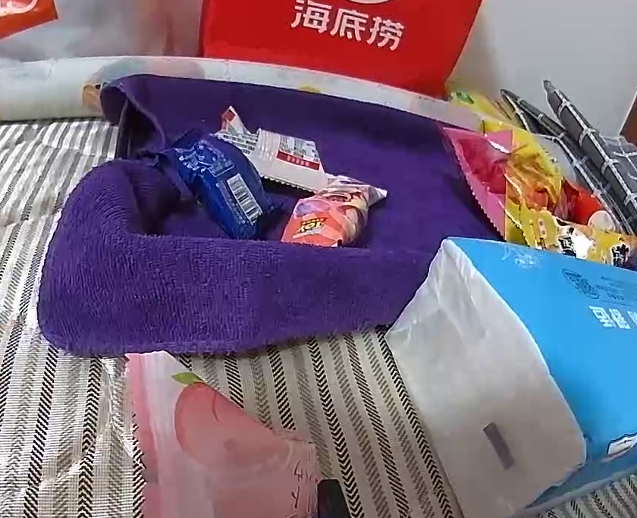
Need the closer of the spot at x=79, y=220 and the spot at x=232, y=464 to the camera.
=> Going with the spot at x=232, y=464.
Distance of the glossy pink peach-print packet near x=227, y=503 from the lens? Give it in millimeters.
=> I'd estimate 77 mm.
Q: distance between the blue tissue pack near x=553, y=374 and the plush purple towel near x=189, y=283? Give it in millimeters.
=> My estimate is 110 mm.
